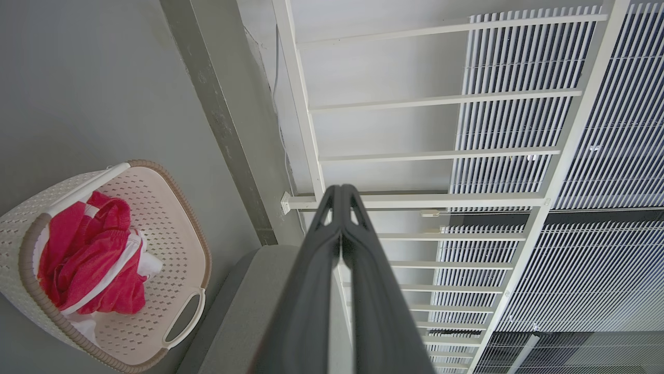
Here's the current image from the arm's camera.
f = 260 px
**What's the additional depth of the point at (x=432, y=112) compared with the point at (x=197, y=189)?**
about 305 millimetres

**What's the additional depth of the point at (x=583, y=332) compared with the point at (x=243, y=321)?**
about 777 millimetres

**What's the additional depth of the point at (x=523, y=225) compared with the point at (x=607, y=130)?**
about 218 millimetres

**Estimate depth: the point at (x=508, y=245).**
about 1074 millimetres

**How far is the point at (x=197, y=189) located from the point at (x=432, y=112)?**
about 856 millimetres

